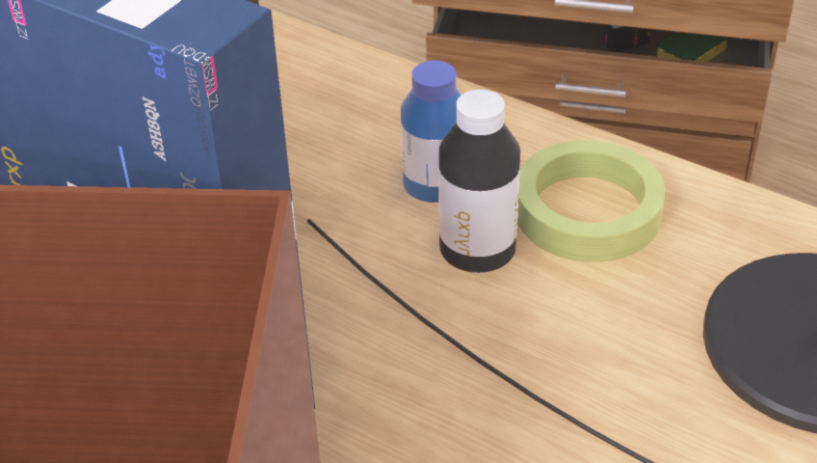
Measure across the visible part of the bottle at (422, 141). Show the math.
Physical size ≈ 10.2 cm
Opposite edges: (411, 195), (440, 60)
Apparent size = sqrt((440 - 411)^2 + (195 - 60)^2) = 138 px
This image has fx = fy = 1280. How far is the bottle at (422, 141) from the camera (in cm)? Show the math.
Depth = focal length * physical size / apparent size = 1280 * 10.2 / 138 = 94.6 cm
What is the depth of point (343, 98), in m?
1.010
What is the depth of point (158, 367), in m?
0.674
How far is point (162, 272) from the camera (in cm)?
62.6
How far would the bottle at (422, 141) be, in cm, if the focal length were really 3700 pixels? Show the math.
Depth = focal length * physical size / apparent size = 3700 * 10.2 / 138 = 273.5 cm
